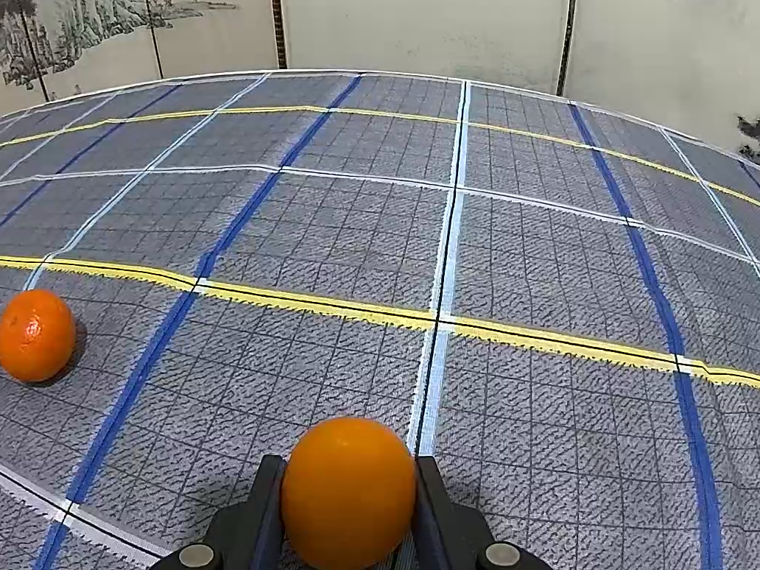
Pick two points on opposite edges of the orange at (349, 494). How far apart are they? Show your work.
Actual span ~ 3.1 cm
Edges: (280, 494), (414, 494)
Apparent span = 414 - 280 = 134 px
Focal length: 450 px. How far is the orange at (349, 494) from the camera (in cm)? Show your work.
Depth = focal length * actual span / apparent span = 450 * 3.1 / 134 = 10.4 cm
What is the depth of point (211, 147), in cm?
28.9
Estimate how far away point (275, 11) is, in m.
0.63
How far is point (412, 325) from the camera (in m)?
0.17
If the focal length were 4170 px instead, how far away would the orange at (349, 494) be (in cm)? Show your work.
Depth = focal length * actual span / apparent span = 4170 * 3.1 / 134 = 96.5 cm
